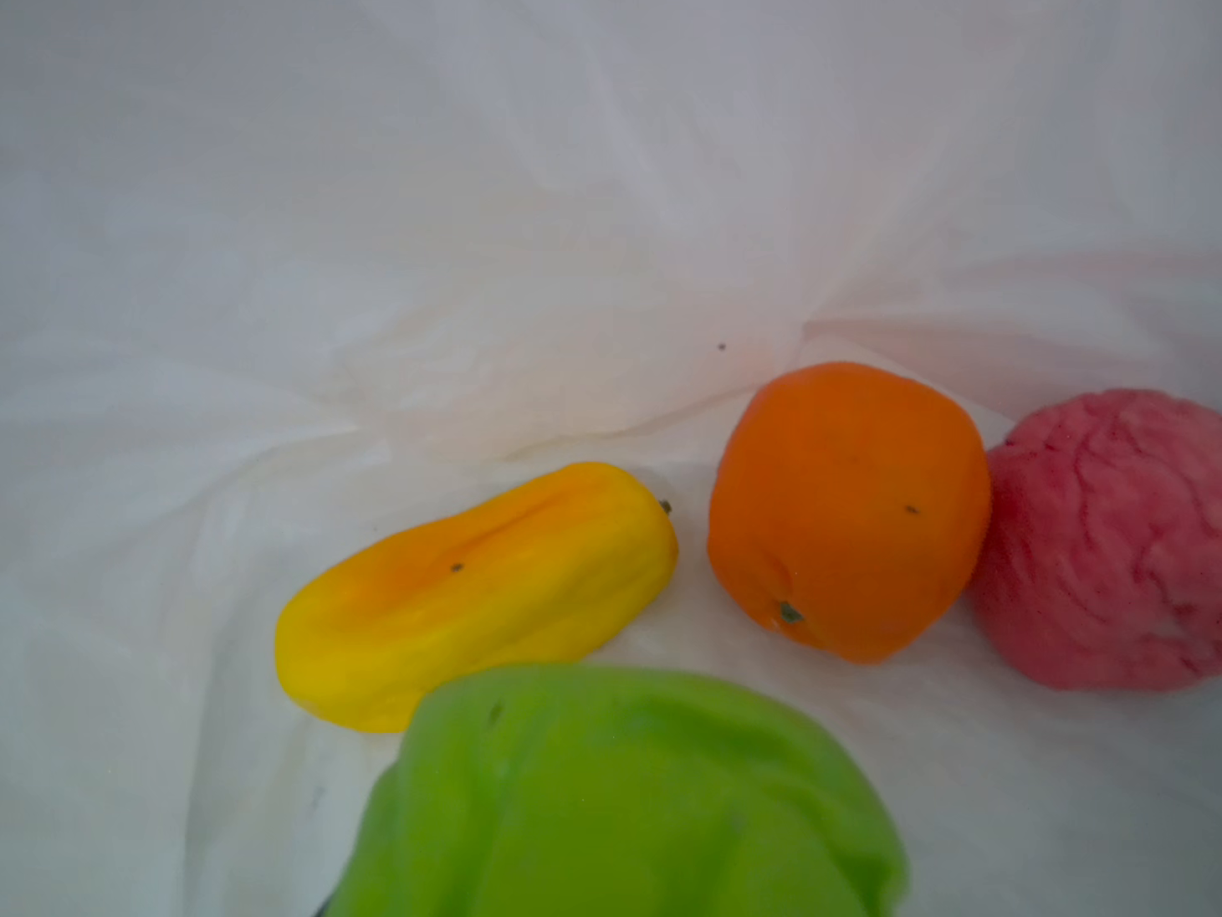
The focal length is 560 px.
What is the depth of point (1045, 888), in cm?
13.5
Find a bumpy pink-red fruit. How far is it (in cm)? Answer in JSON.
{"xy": [1162, 557], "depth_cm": 12.2}
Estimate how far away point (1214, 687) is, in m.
0.15
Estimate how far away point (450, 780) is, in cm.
7.6
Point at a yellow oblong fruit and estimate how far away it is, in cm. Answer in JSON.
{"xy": [515, 581], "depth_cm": 16.8}
